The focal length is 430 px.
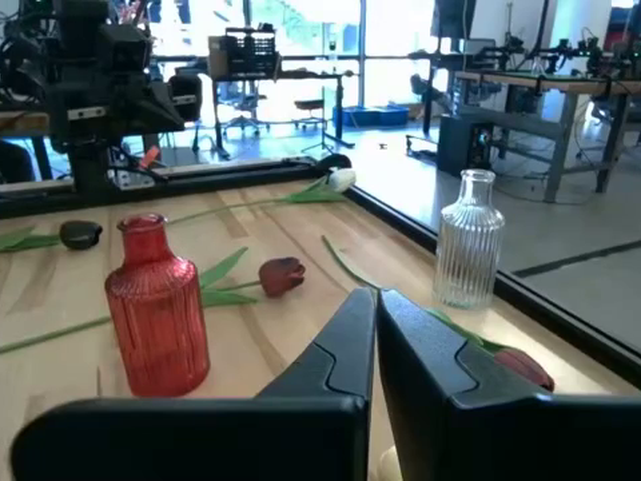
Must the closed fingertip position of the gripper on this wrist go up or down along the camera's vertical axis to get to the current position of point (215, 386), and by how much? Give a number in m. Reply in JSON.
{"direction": "down", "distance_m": 0.090}

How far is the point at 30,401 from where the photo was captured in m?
0.313

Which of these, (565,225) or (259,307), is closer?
(259,307)

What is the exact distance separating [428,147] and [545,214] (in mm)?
1751

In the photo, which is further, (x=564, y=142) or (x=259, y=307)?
(x=564, y=142)

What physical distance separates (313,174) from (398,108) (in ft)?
16.179

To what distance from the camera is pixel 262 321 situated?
0.397 metres

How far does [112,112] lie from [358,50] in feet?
16.958

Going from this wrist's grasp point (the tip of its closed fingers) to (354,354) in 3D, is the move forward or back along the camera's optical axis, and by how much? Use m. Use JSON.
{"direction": "back", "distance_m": 0.040}

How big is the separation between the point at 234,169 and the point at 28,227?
1.086ft

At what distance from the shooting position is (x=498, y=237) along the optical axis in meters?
0.380

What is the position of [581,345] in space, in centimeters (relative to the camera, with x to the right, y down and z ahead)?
(21.8, 8.8, 34.9)

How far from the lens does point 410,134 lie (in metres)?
4.825

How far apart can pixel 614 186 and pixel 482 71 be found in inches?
57.02

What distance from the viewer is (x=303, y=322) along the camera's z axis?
39.4 centimetres

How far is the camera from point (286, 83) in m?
5.005

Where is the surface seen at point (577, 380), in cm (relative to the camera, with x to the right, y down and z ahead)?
(19.6, 10.6, 31.9)

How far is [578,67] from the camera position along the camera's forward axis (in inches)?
131.08

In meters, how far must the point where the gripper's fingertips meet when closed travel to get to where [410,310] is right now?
0.020

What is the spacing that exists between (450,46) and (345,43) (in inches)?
62.60

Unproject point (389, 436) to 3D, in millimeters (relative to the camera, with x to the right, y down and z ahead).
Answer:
(45, 127, 279)

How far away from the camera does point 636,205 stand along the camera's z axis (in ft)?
9.982

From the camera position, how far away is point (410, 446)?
7.6cm

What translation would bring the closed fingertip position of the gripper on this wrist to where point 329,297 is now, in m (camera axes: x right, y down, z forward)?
(-0.007, 0.039, 0.324)

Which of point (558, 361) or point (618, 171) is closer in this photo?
point (558, 361)

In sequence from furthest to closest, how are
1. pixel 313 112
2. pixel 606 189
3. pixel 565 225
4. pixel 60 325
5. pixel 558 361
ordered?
pixel 313 112, pixel 606 189, pixel 565 225, pixel 60 325, pixel 558 361

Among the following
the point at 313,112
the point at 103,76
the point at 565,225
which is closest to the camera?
the point at 103,76
